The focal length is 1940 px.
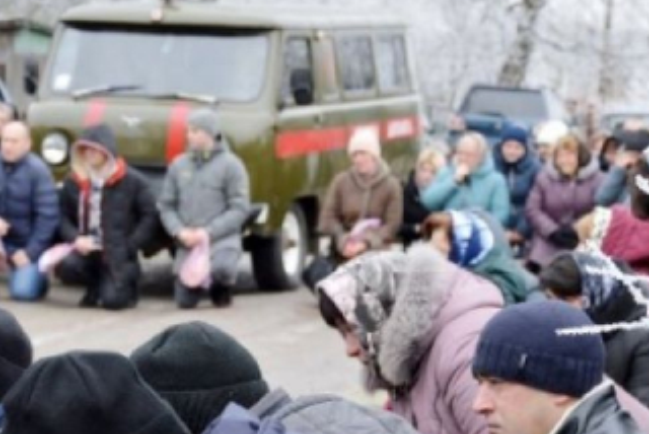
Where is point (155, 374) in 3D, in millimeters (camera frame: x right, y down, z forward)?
(-366, 339, 4172)

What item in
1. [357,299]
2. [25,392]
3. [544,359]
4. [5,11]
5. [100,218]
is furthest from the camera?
[5,11]

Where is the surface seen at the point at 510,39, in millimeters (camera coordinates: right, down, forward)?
(4178, -3995, 43931)

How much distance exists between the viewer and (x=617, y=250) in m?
8.87

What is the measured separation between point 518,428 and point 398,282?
3.15 ft

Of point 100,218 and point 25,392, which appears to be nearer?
point 25,392

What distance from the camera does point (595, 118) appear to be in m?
24.6

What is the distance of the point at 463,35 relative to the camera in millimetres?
44665

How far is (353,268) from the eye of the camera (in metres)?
5.58

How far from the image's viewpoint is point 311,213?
62.1 ft

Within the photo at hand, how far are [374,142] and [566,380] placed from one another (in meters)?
12.0

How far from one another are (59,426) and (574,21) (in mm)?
40953

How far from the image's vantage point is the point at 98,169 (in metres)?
16.0

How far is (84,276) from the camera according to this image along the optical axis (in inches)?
650

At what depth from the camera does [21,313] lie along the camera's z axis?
15.8 meters

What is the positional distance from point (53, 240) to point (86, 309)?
2.15 ft

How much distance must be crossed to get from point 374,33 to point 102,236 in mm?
5783

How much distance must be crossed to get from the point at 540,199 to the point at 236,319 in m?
2.73

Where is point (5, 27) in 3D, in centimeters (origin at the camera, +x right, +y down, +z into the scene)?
(-545, -323, 3306)

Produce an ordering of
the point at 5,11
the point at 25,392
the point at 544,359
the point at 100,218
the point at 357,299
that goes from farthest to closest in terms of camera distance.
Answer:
the point at 5,11, the point at 100,218, the point at 357,299, the point at 544,359, the point at 25,392

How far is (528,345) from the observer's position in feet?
15.1

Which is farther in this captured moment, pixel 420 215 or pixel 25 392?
pixel 420 215

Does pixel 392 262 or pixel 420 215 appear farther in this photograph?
pixel 420 215
